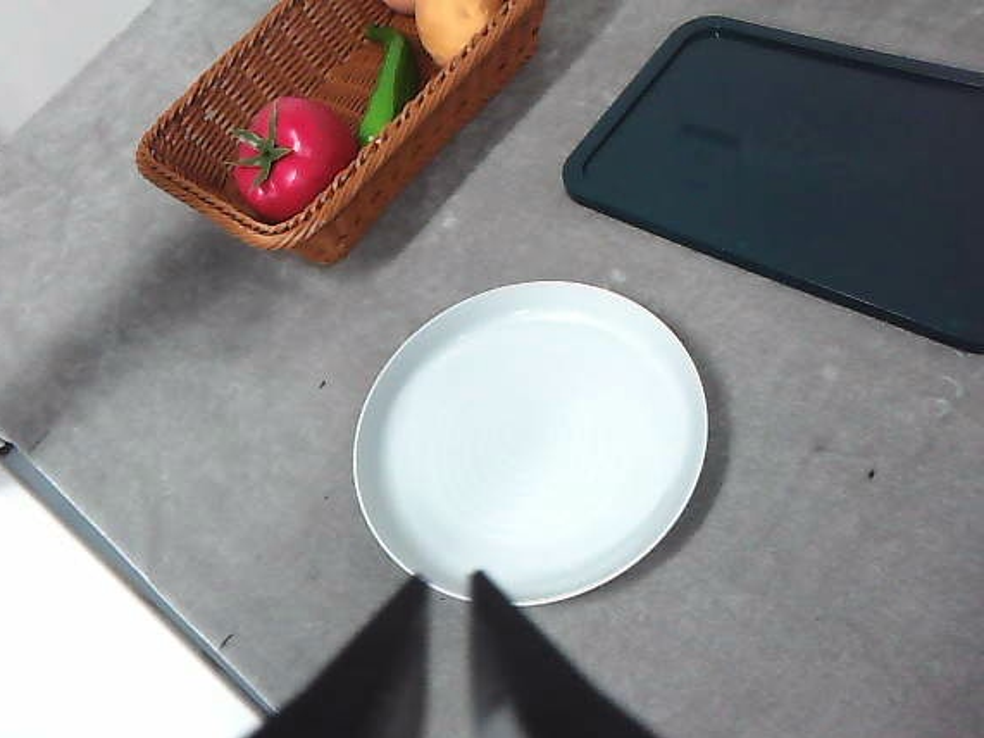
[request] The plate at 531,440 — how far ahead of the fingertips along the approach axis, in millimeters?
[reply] Roughly 271 mm ahead of the tips.
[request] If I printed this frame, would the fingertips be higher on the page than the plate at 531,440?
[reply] No.
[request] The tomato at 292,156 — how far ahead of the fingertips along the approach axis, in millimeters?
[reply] Roughly 406 mm ahead of the tips.
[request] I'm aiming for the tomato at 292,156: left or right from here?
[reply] Looks like left.
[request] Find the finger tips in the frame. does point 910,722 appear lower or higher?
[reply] In the frame, point 910,722 appears lower than the finger tips.
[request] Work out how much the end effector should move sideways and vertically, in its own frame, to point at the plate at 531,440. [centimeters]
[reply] You'd move 4.5 cm to the right and 9.0 cm down.
